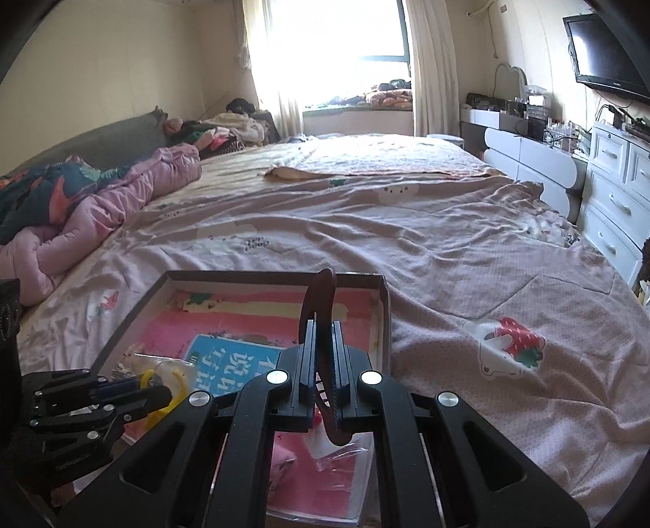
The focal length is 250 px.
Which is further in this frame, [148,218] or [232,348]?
[148,218]

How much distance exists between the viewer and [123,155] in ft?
4.21

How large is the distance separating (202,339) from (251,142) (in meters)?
2.23

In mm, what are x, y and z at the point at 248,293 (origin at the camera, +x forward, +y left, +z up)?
(296, 91, -32)

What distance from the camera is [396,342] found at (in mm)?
210

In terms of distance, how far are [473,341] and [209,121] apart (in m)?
2.58

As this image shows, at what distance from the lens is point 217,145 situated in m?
1.74

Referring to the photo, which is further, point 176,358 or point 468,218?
point 468,218

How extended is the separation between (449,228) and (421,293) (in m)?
0.17

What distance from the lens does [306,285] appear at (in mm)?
276

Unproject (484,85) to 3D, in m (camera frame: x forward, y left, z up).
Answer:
(1.701, -1.737, 1.942)

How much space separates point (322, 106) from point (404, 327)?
2852 mm

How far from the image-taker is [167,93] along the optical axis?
68.54 inches

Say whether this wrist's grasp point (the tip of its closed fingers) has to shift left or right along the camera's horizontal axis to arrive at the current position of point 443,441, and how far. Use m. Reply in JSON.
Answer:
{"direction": "right", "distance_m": 0.034}

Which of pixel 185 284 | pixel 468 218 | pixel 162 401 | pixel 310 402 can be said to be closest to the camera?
pixel 310 402

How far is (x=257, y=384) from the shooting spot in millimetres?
73

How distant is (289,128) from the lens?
92.68 inches

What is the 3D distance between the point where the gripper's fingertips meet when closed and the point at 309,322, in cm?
1.8

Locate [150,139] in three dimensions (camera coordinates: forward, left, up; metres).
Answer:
(1.507, 1.428, 1.057)

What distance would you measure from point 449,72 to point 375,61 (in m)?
0.94

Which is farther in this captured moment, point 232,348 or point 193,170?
point 193,170

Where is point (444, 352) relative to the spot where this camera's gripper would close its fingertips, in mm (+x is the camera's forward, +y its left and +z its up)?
(57, -103, -36)

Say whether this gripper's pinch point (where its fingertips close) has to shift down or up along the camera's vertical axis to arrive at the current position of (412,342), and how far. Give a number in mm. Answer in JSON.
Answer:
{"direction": "down", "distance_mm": 29}

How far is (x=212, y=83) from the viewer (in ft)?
7.12

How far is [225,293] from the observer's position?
0.30 metres

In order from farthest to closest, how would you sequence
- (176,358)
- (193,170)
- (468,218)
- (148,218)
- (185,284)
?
1. (193,170)
2. (148,218)
3. (468,218)
4. (185,284)
5. (176,358)

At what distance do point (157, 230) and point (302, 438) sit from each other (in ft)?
2.06
